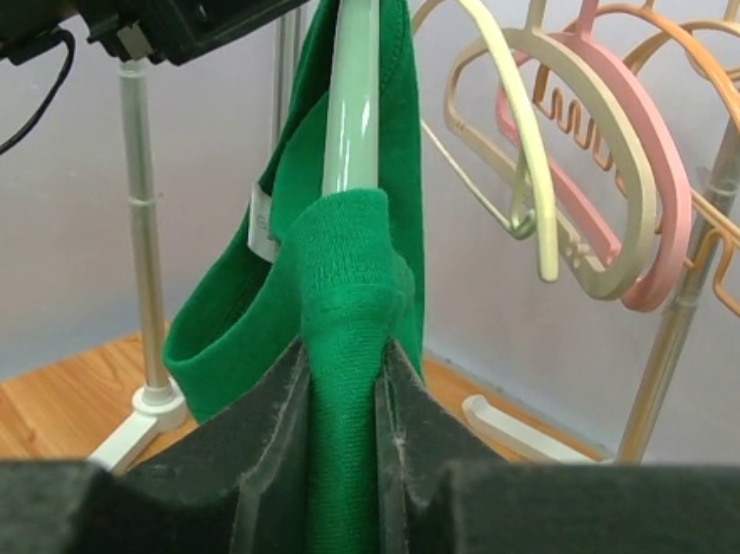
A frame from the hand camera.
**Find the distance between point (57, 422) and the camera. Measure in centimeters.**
~70.0 cm

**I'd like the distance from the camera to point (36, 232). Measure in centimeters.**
~76.9 cm

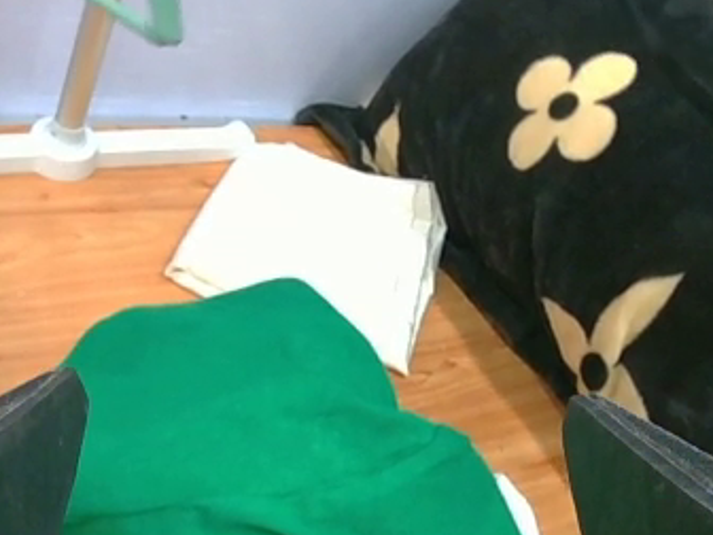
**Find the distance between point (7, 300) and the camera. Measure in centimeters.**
~58.6 cm

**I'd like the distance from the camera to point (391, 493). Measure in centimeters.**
~25.7 cm

